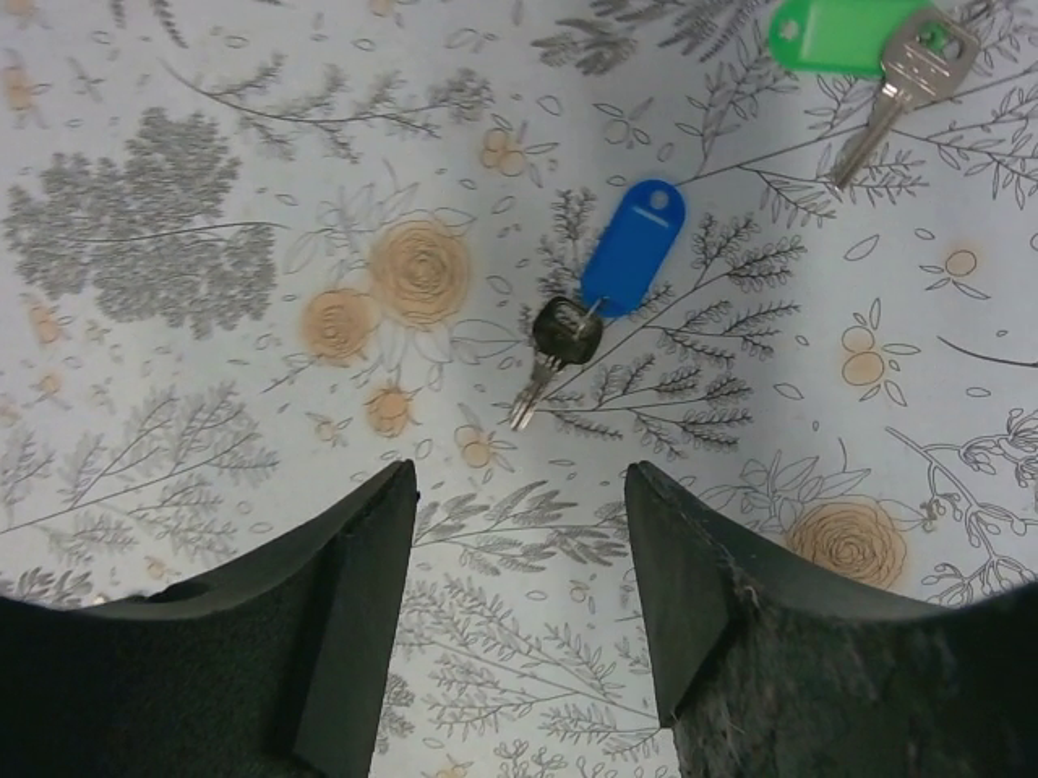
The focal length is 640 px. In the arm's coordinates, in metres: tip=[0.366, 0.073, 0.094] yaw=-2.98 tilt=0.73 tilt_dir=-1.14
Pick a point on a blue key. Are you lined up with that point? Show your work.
Blue key: at (639, 235)
Going straight down, the gripper lands at: (578, 407)
Offset right in the picture ≈ 0.021 m
Offset up in the picture ≈ 0.060 m
Picture right, in the arm's axes = (cos(yaw), sin(yaw)) = (cos(-2.98), sin(-2.98)) = (-0.987, -0.161)
Picture up, in the arm's axes = (-sin(yaw), cos(yaw)) = (0.161, -0.987)
Move = offset right × picture right + offset up × picture up = 0.021 × (-0.987, -0.161) + 0.060 × (0.161, -0.987) = (-0.011, -0.063) m
New position = tip + move = (0.366, 0.073) + (-0.011, -0.063) = (0.355, 0.010) m
Distance to move = √((-0.011)² + (-0.063)²) = 0.064 m
Lined up (within 0.02 m)? 0.064 ≥ 0.02, so no
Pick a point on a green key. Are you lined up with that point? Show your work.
Green key: at (823, 36)
Going straight down, the gripper lands at: (578, 407)
Offset right in the picture ≈ 0.074 m
Offset up in the picture ≈ 0.120 m
Picture right, in the arm's axes = (cos(yaw), sin(yaw)) = (cos(-2.98), sin(-2.98)) = (-0.987, -0.161)
Picture up, in the arm's axes = (-sin(yaw), cos(yaw)) = (0.161, -0.987)
Move = offset right × picture right + offset up × picture up = 0.074 × (-0.987, -0.161) + 0.120 × (0.161, -0.987) = (-0.054, -0.130) m
New position = tip + move = (0.366, 0.073) + (-0.054, -0.130) = (0.312, -0.057) m
Distance to move = √((-0.054)² + (-0.130)²) = 0.141 m
Lined up (within 0.02 m)? 0.141 ≥ 0.02, so no
